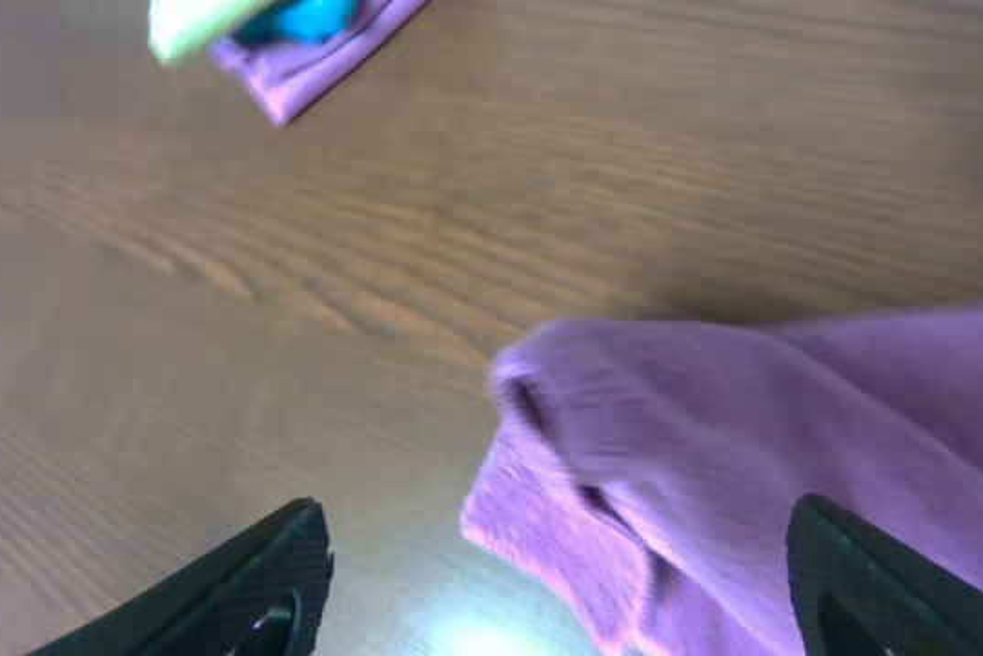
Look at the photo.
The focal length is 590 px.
How far away from the fingertips is the cloth at pixel [949, 418] (cm)? Leave out the unit.
Answer: 16.9
